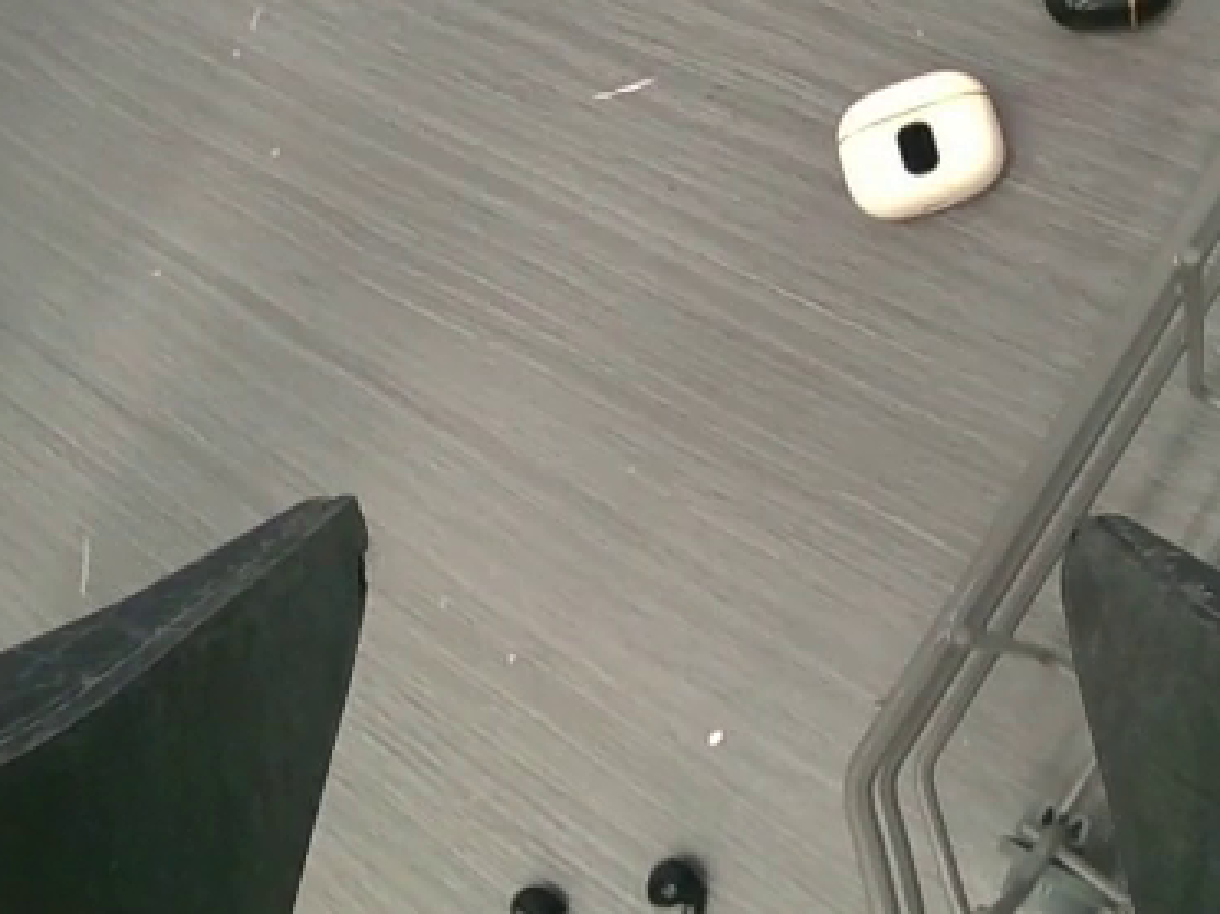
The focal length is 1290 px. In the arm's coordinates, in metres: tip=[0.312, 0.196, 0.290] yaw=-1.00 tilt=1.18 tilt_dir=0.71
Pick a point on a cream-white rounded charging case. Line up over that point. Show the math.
Cream-white rounded charging case: at (919, 143)
Spot straight below the gripper: (1003, 671)
Offset right in the image ~ -0.014 m
Offset up in the image ~ 0.167 m
Image right, in the arm's axes = (cos(yaw), sin(yaw)) = (cos(-1.00), sin(-1.00)) = (0.540, -0.841)
Image up, in the arm's axes = (-sin(yaw), cos(yaw)) = (0.841, 0.540)
Move = offset right * image right + offset up * image up = -0.014 * (0.540, -0.841) + 0.167 * (0.841, 0.540) = (0.133, 0.102) m
New position = tip + move = (0.312, 0.196) + (0.133, 0.102) = (0.445, 0.298) m
Distance to move = sqrt(0.133**2 + 0.102**2) = 0.168 m
Lined up before moving (within 0.02 m)? 0.168 >= 0.02, so no
